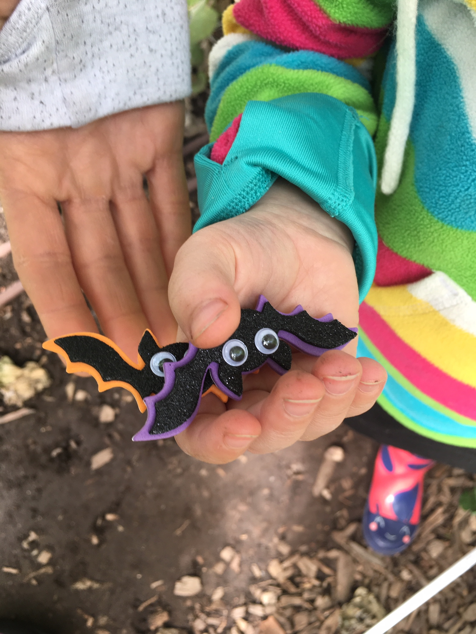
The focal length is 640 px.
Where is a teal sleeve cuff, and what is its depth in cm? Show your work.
Location: (302, 161)
Endpoints: (205, 146), (374, 191)
Apparent size = sqrt((374 - 205)^2 + (191 - 146)^2) = 175 px
Physical size ≈ 6.8 cm
Depth = focal length * physical size / apparent size = 640 * 6.8 / 175 = 24.9 cm
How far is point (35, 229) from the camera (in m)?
0.32
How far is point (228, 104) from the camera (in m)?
0.29
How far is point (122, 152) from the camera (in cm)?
34.7
